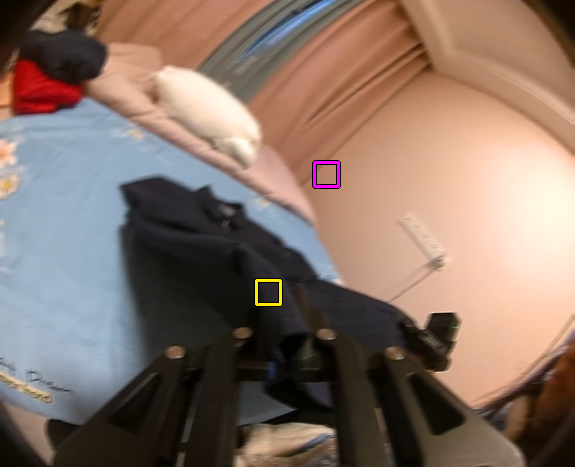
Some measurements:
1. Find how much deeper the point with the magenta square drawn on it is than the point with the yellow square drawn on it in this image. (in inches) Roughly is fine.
60 in
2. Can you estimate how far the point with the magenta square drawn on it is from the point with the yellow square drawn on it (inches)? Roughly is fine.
65 in
